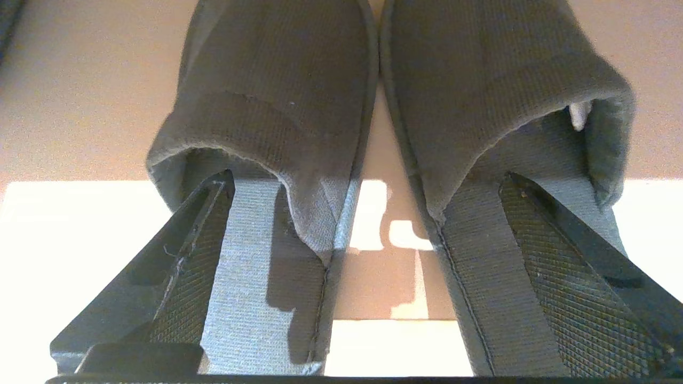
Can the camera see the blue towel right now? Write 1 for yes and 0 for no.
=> 0
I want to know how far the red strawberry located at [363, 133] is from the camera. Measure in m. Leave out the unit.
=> not in this picture
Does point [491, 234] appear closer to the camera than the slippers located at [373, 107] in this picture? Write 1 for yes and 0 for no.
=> 1
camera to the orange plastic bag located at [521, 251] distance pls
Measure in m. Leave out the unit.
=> not in this picture
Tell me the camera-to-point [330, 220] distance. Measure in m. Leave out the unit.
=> 0.159
